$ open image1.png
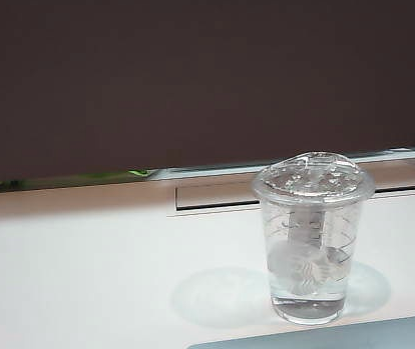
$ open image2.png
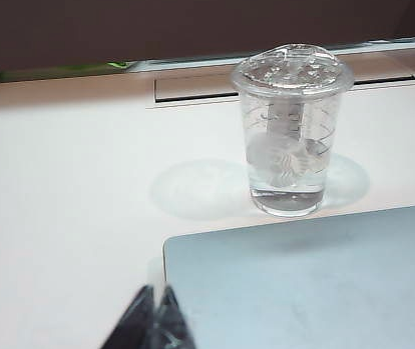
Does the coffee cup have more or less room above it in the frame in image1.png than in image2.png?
more
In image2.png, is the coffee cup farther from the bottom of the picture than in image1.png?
yes
